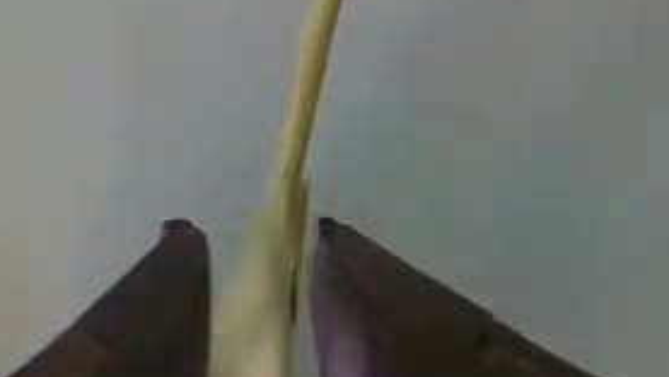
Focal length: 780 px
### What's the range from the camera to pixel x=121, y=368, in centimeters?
In camera coordinates, pixel x=121, y=368 has a depth of 6.4 centimeters.

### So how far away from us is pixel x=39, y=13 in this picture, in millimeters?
Relative to the camera, pixel x=39, y=13 sits at a depth of 159 millimeters.

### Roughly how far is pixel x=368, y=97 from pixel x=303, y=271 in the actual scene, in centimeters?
Measured point to point, pixel x=368, y=97 and pixel x=303, y=271 are 3.7 centimeters apart.

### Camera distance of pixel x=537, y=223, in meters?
Pixel x=537, y=223 sits 0.162 meters from the camera.

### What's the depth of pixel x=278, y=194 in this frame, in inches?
The distance from the camera to pixel x=278, y=194 is 6.3 inches.

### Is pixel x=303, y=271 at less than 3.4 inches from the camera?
Nope.

